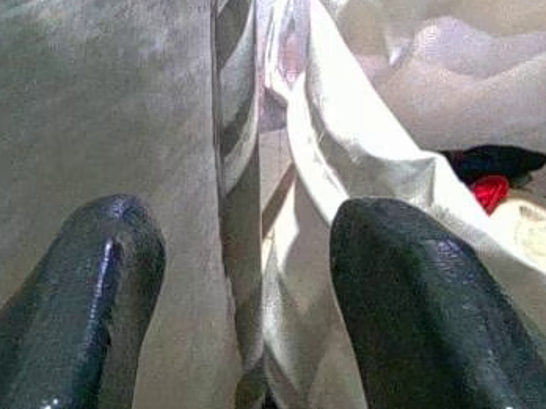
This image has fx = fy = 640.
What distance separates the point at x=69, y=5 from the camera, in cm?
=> 13.7
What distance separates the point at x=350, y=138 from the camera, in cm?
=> 35.8
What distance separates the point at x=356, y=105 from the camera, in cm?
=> 37.9
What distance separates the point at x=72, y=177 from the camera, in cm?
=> 15.4
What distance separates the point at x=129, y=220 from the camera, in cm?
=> 8.8
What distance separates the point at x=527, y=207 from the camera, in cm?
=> 61.6
